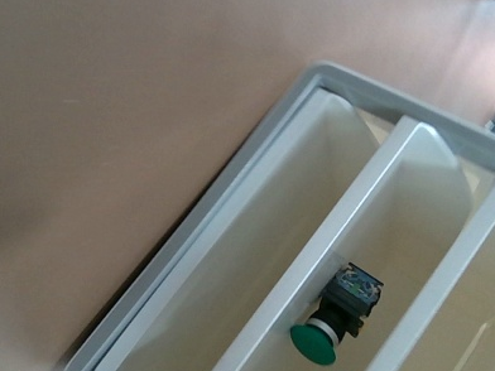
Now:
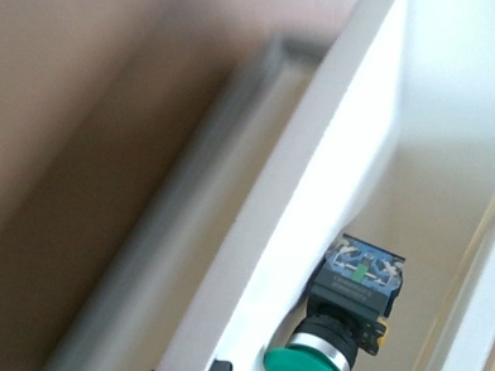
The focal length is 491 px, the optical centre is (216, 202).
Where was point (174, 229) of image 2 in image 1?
[220, 203]
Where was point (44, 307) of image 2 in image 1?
[125, 247]
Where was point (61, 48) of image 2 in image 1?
[167, 79]
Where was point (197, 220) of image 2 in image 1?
[237, 198]
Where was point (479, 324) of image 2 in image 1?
[427, 300]
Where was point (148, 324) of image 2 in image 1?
[192, 270]
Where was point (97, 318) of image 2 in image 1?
[157, 260]
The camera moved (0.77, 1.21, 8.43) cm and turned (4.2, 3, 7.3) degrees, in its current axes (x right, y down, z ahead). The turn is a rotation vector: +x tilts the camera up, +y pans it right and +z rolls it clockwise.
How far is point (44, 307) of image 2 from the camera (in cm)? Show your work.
In image 1: (125, 247)
Lens distortion: small
Corrected for the turn = (125, 247) rotated by (-4.2, -3, -7.3) degrees = (106, 297)
Parallax in x = 106 - 44 = 62 px
Pixels from centre = 106 - 216 = -110 px
Depth = (focal length * move right - pixels from centre * move ahead) / parallax = (491 * 0.77 - (-110) * 8.43) / 62 = (378.07 - (-927.3)) / 62 = 1305.37 / 62 = 21.1 cm
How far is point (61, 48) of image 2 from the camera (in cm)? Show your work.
In image 1: (167, 79)
Lens distortion: small
Corrected for the turn = (167, 79) rotated by (-4.2, -3, -7.3) degrees = (129, 125)
Parallax in y = 125 - 48 = 77 px
Pixels from centre = 125 - 202 = -77 px
Depth = (focal length * move down - pixels from centre * move ahead) / parallax = (491 * 1.21 - (-77) * 8.43) / 77 = (594.11 - (-649.11)) / 77 = 1243.22 / 77 = 16.1 cm
